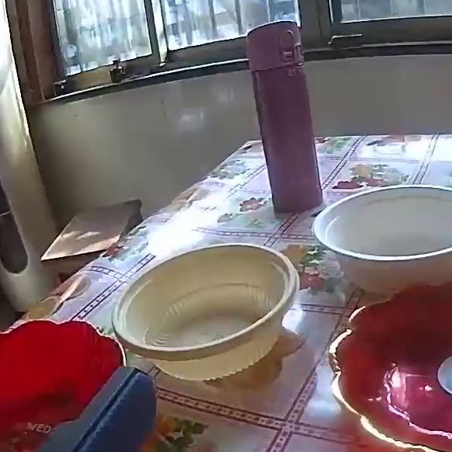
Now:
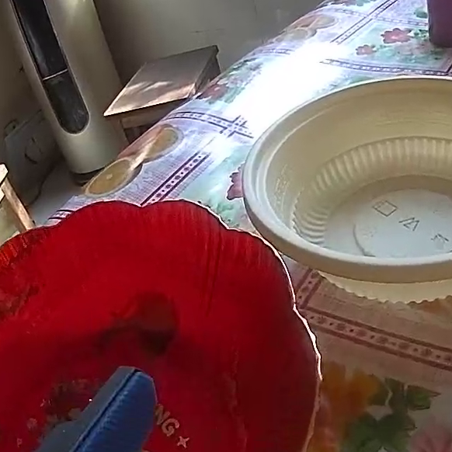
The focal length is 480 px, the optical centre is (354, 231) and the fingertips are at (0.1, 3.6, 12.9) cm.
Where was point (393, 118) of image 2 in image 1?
[211, 272]
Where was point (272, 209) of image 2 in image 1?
[128, 328]
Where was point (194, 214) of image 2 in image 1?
[83, 330]
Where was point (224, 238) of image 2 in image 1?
[98, 343]
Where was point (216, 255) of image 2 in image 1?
[99, 356]
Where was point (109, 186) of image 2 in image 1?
[41, 314]
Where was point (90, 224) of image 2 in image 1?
[25, 335]
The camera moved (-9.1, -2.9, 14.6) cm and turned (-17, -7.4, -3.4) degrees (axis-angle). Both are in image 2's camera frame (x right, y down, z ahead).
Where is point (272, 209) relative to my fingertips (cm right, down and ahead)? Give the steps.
Match in image 1: (128, 328)
Lens distortion: too large to triangulate
Estimated depth ≈ 20.4 cm
Right of the camera = (x − centre x) × depth / focal length = (272 − 354) × 20.4 / 480 = -3.5 cm
Down from the camera = (y − centre y) × depth / focal length = (209 − 231) × 20.4 / 480 = -0.9 cm
From the fingertips = (right, down, depth) − fingertips = (-3.5, -0.9, 20.4) − (0.1, 3.6, 12.9) = (-3.6, -4.5, 7.5) cm
Between the fingers? no
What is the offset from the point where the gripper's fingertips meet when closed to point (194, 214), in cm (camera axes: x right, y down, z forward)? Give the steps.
Match in image 1: (83, 330)
Lens distortion: too large to triangulate
Estimated depth ≈ 19.1 cm
Right of the camera ≈ -6.6 cm
Down from the camera ≈ -0.7 cm
From the fingertips = (right, down, depth) − fingertips = (-6.6, -0.7, 19.1) − (0.1, 3.6, 12.9) = (-6.7, -4.3, 6.2) cm
Between the fingers? no
